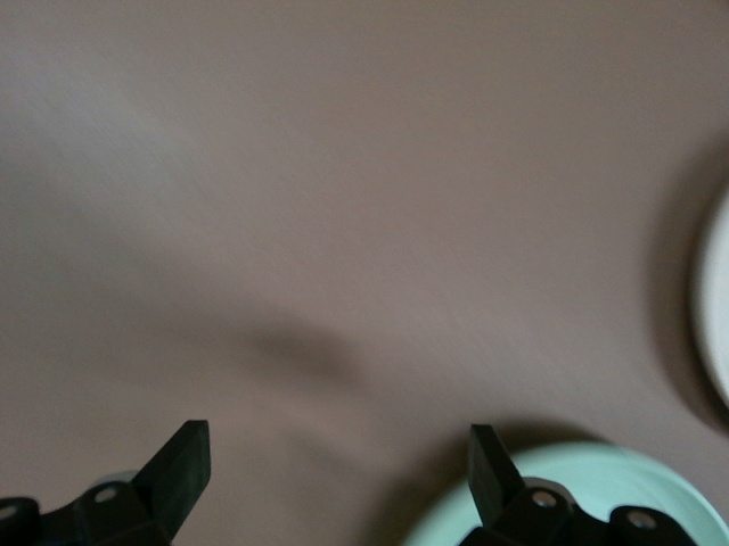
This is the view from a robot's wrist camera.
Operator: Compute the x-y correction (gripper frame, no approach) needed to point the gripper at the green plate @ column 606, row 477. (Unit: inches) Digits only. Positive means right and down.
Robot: (5, 2)
